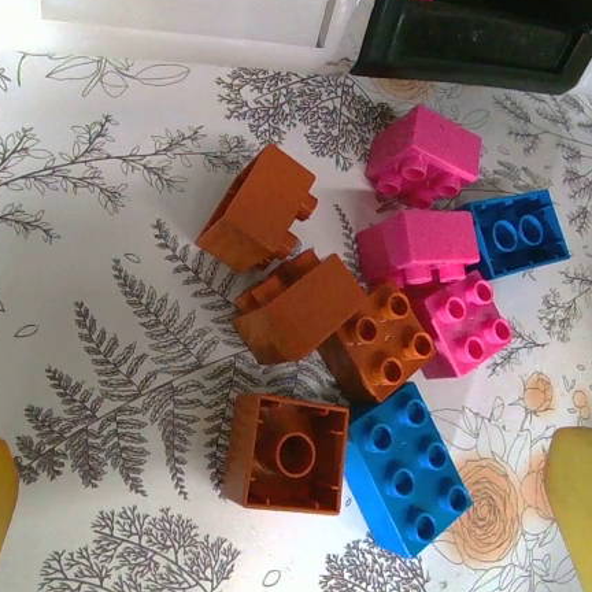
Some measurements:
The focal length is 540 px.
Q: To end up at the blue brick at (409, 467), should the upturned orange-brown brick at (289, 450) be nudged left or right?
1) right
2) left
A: 1
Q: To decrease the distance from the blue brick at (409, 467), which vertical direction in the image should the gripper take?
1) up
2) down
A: 2
